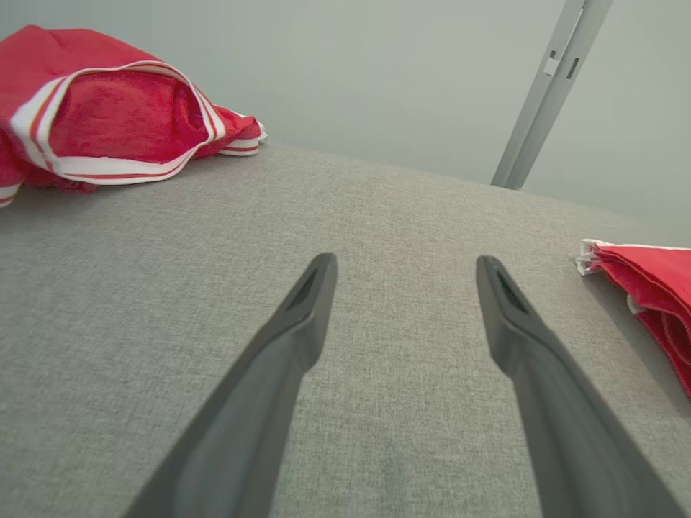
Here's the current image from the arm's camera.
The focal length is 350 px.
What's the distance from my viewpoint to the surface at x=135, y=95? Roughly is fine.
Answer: 0.28 meters
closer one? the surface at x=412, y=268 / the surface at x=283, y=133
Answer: the surface at x=412, y=268
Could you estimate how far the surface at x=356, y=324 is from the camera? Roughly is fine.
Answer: 0.20 meters
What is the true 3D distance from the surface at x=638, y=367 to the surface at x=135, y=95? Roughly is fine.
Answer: 0.41 meters
